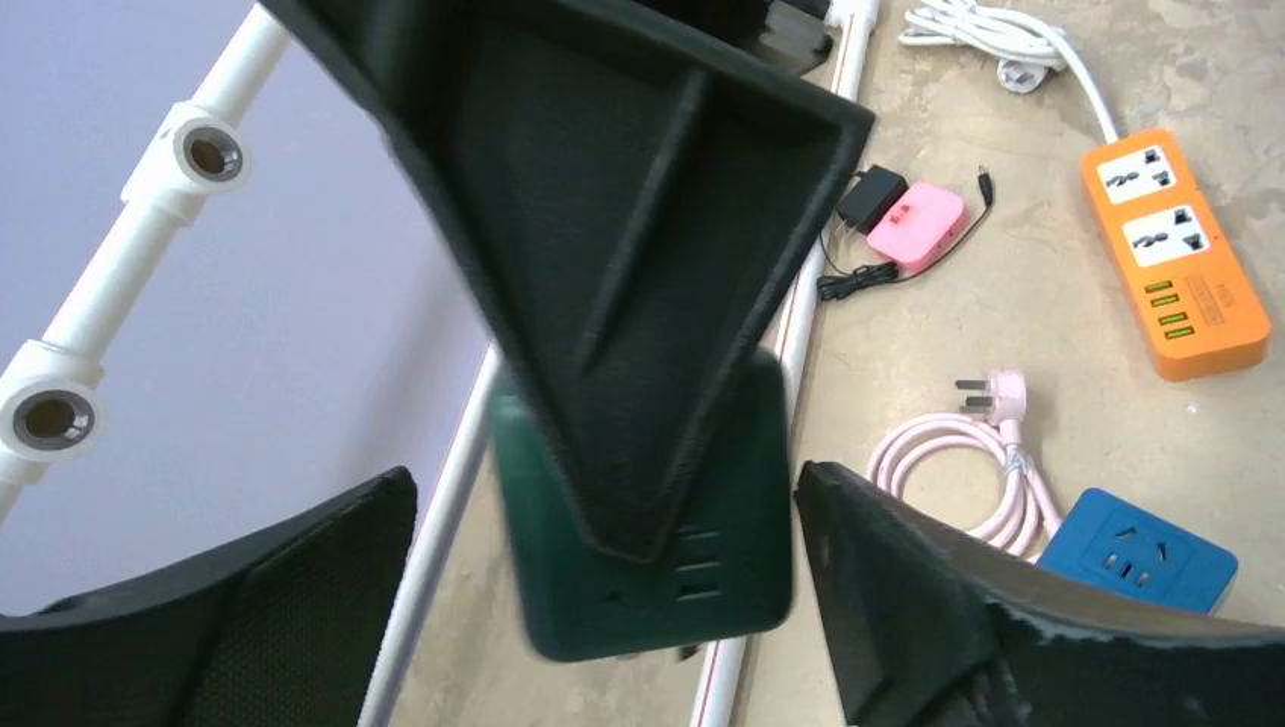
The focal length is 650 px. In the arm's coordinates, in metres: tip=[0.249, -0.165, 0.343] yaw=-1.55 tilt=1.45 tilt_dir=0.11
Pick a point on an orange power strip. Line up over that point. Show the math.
Orange power strip: pixel (1202, 317)
Spot straight below the gripper: (983, 664)
Error right in the picture: about 0.162 m
Error up in the picture: about 0.155 m
Picture right, in the arm's axes = (cos(yaw), sin(yaw)) = (cos(-1.55), sin(-1.55)) = (0.021, -1.000)
Picture up, in the arm's axes = (-sin(yaw), cos(yaw)) = (1.000, 0.021)
Move = error right * picture right + error up * picture up = 0.162 * (0.021, -1.000) + 0.155 * (1.000, 0.021) = (0.158, -0.159) m
Goal = tip + move = (0.249, -0.165) + (0.158, -0.159) = (0.407, -0.324) m
Length of the move = sqrt(0.158^2 + (-0.159)^2) = 0.224 m
Lined up to begin with (within 0.02 m)? 0.224 >= 0.02, so no
